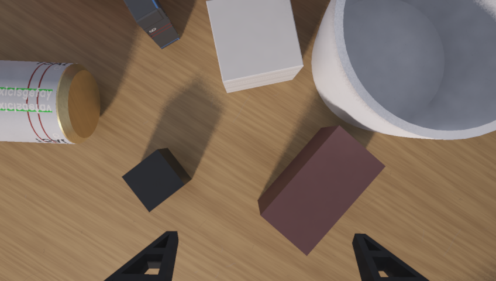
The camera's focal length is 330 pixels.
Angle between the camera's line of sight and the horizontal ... 89 degrees
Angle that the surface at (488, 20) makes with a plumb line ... 4 degrees
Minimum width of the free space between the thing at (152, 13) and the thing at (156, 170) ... 7.3 centimetres
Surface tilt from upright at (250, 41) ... 90 degrees
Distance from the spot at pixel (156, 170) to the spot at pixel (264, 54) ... 10.2 centimetres
